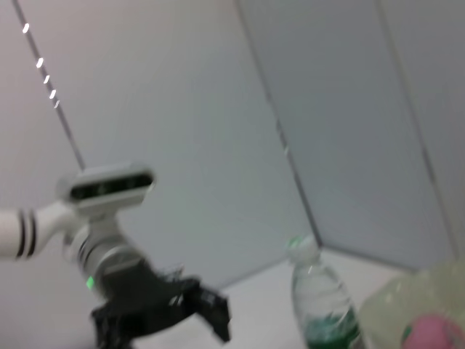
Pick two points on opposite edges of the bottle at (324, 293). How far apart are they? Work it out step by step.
Real size: about 5.6 cm
Opposite edges: (292, 301), (347, 289)
Apparent size = sqrt((347 - 292)^2 + (301 - 289)^2) = 56 px
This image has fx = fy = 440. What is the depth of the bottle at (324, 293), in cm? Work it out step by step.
Distance = focal length * real size / apparent size = 440 * 5.6 / 56 = 44.0 cm
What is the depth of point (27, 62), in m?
0.790
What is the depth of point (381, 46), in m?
0.583
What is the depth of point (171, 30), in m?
0.874
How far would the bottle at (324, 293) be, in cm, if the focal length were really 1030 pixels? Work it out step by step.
Distance = focal length * real size / apparent size = 1030 * 5.6 / 56 = 103.0 cm
